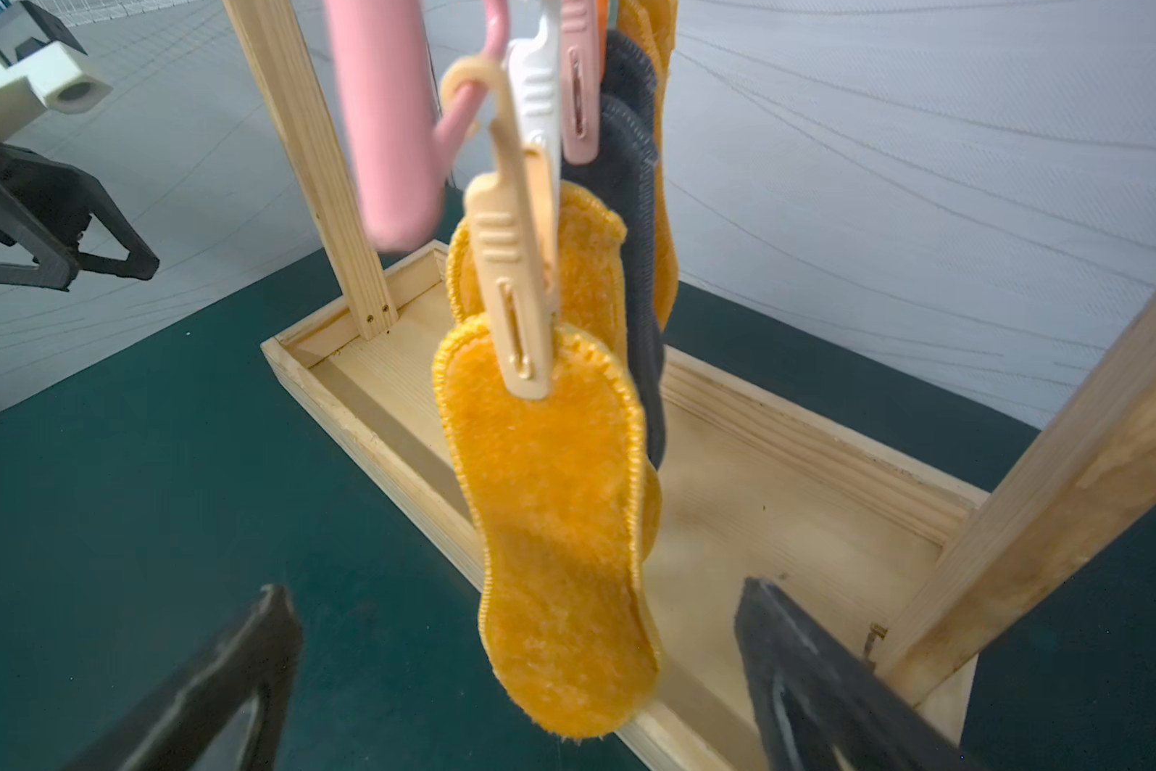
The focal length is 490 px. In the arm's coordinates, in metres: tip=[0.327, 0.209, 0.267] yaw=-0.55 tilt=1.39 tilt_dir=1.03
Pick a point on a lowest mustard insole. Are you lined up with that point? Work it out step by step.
Lowest mustard insole: pixel (559, 534)
Spot straight below the gripper: below the picture
Error right in the picture ≈ 0.011 m
Error up in the picture ≈ 0.029 m
Picture right, in the arm's axes = (cos(yaw), sin(yaw)) = (cos(-0.55), sin(-0.55)) = (0.853, -0.523)
Picture up, in the arm's axes = (-sin(yaw), cos(yaw)) = (0.523, 0.853)
Move = error right · picture right + error up · picture up = 0.011 · (0.853, -0.523) + 0.029 · (0.523, 0.853) = (0.025, 0.019) m
Target = tip + move = (0.327, 0.209) + (0.025, 0.019) = (0.352, 0.228) m
Distance to move = √(0.025² + 0.019²) = 0.031 m
Lined up (within 0.02 m)? 0.031 ≥ 0.02, so no
